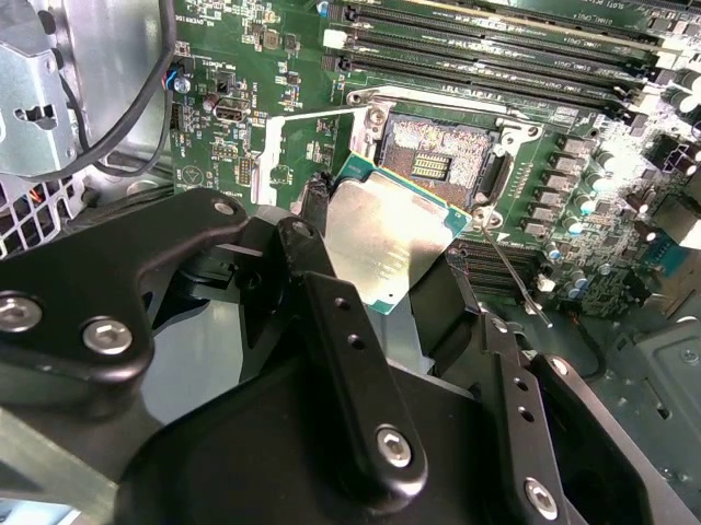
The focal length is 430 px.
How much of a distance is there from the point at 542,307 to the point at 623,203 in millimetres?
86

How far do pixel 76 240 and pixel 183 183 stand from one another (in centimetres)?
18.4

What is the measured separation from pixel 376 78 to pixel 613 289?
211 mm

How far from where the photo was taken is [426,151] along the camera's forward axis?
23.1 cm

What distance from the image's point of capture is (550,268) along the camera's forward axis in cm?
26.2

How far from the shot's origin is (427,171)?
23.8 cm

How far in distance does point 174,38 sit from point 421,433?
202 millimetres

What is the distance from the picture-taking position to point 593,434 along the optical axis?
94 mm

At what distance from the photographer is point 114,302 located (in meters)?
0.069

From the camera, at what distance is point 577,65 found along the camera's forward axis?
0.205 m

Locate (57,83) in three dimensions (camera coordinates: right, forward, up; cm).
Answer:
(-10.2, 14.9, 6.2)

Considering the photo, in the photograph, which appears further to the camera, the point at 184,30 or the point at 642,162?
the point at 642,162

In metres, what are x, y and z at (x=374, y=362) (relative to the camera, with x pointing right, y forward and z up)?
(0.004, 0.078, -0.018)

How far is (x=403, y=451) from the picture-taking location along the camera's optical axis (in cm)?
6.4

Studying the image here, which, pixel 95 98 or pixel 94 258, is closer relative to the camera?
pixel 94 258

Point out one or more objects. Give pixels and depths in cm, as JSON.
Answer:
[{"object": "thin metal rod", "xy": [515, 273], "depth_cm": 27.4}, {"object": "cpu", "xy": [387, 238], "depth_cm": 14.2}]

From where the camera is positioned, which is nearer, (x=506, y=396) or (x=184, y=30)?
(x=506, y=396)

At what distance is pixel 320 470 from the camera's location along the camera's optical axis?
2.50 inches
